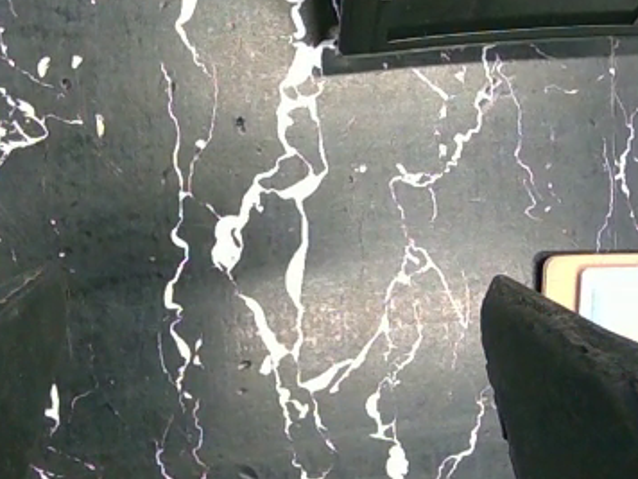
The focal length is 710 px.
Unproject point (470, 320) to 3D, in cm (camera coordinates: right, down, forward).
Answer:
(5.9, 3.1, 28.1)

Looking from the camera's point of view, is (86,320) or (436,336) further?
(436,336)

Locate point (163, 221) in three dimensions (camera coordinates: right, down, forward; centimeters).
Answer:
(-5.7, -0.7, 25.8)

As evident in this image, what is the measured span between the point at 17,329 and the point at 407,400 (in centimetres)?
18.8

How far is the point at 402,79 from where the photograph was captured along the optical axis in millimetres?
265

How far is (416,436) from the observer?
0.284m

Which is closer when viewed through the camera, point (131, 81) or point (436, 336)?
point (131, 81)

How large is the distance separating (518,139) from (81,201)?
0.167 m

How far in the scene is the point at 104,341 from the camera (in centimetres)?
26.1

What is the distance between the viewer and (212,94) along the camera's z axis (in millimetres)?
255

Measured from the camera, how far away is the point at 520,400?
0.129 m

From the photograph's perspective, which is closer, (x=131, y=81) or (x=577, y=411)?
(x=577, y=411)

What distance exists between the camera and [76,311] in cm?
25.8

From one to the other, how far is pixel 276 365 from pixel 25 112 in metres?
0.132

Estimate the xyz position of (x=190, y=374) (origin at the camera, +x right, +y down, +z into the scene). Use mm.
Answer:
(-49, 51, 267)

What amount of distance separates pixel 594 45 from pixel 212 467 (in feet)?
0.721

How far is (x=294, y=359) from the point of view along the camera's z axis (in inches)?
10.72

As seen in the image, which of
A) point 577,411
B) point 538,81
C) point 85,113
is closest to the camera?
point 577,411

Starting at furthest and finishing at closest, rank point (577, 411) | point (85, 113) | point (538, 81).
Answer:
point (538, 81), point (85, 113), point (577, 411)

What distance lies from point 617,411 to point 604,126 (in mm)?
210

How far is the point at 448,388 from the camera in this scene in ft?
0.929

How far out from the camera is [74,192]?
9.92 inches

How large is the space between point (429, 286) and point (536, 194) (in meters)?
0.055
